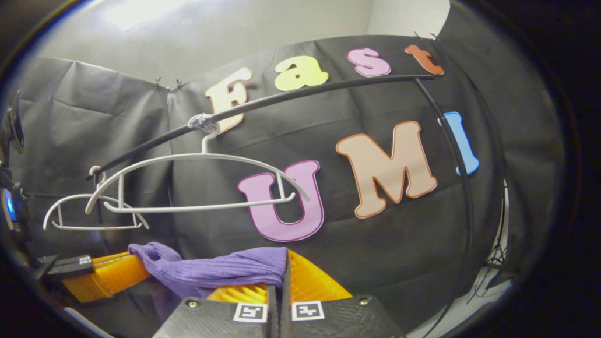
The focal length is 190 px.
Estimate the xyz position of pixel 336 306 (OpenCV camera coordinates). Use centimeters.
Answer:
(1.8, 6.7, 5.9)

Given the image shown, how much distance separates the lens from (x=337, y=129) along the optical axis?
652mm

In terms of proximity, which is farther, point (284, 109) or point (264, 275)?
point (284, 109)

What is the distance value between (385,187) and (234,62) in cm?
104.0

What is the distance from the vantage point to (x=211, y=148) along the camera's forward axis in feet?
2.36

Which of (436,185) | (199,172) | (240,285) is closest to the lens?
(240,285)

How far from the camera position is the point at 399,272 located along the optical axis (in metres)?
0.52

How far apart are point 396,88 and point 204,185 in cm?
93.4

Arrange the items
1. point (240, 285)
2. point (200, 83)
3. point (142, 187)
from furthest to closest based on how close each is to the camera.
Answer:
point (200, 83)
point (142, 187)
point (240, 285)

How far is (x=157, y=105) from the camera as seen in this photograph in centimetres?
73.0

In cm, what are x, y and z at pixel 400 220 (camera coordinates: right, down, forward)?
(36.0, 20.0, 56.7)

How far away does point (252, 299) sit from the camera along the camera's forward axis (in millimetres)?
71

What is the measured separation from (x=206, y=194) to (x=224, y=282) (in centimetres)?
64.8

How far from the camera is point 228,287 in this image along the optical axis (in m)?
0.08

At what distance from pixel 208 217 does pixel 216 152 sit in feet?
0.99

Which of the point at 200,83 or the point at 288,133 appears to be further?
the point at 200,83

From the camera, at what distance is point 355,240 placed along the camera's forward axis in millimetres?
575

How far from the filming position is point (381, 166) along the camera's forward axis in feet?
1.95

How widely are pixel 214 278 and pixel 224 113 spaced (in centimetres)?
30.6

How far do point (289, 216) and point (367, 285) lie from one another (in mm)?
426

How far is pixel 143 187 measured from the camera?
0.50 meters

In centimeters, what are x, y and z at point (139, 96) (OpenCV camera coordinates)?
(-80.6, -44.4, 61.5)
